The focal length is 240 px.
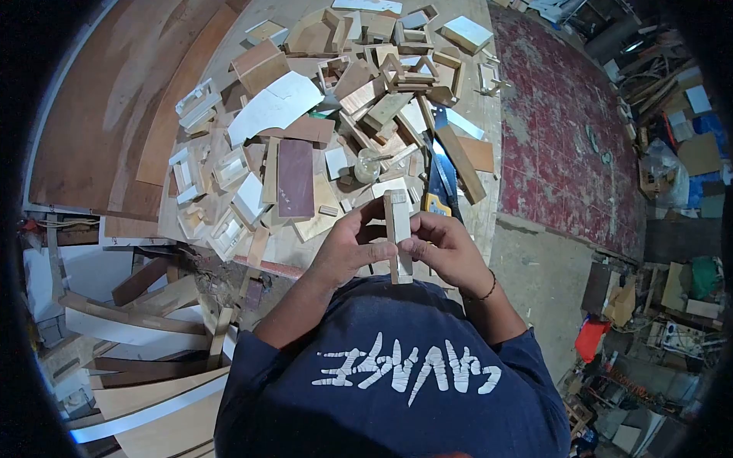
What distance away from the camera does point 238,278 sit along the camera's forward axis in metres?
1.344

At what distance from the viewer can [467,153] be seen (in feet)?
2.079

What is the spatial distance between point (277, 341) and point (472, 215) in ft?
2.010

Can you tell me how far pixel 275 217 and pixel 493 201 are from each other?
2.124 ft

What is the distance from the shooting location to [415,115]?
631 mm

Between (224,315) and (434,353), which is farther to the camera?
(224,315)

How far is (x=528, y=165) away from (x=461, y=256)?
1.507 metres

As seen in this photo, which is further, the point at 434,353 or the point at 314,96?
the point at 314,96

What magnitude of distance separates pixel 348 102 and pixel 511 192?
1202mm

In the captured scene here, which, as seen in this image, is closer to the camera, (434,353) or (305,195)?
(434,353)

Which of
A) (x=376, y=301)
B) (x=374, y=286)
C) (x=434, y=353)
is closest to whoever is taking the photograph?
(x=434, y=353)

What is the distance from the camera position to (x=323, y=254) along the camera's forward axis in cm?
29.4

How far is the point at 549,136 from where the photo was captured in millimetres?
1302

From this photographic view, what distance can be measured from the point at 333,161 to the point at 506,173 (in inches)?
46.04

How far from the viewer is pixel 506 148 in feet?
4.167

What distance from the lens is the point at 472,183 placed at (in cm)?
63.9

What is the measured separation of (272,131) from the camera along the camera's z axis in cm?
58.4

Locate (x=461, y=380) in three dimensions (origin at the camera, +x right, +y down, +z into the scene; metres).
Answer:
(0.096, 0.155, 0.191)

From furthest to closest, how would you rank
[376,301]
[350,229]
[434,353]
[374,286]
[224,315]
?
[224,315], [374,286], [376,301], [350,229], [434,353]

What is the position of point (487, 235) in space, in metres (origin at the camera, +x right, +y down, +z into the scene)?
(0.373, 0.017, 0.662)

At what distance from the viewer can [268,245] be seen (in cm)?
62.6

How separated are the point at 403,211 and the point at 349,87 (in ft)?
1.537

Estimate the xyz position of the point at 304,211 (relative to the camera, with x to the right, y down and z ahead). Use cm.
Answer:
(-15.6, -4.3, 57.8)
